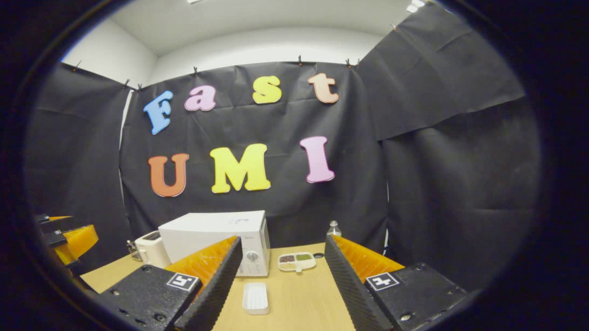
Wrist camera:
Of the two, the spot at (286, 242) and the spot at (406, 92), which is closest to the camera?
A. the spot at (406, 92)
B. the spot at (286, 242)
A.
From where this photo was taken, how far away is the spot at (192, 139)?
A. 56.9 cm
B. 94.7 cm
B.
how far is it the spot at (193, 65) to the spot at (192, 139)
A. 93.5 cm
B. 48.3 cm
A.
